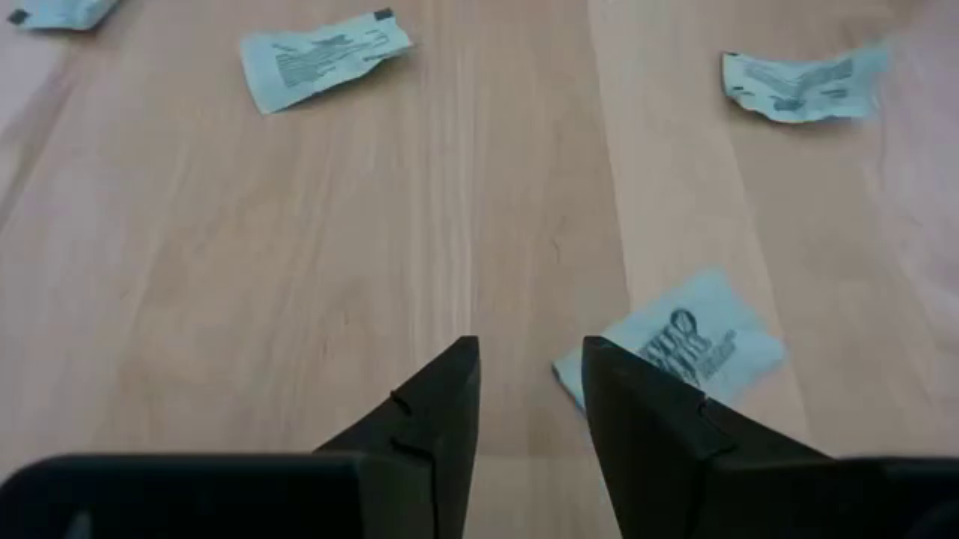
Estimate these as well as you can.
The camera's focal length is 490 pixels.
fingertip approach offset of the packet located at 676,348 (metres): 0.028
the packet located at 676,348 side relative to gripper (left/right): right
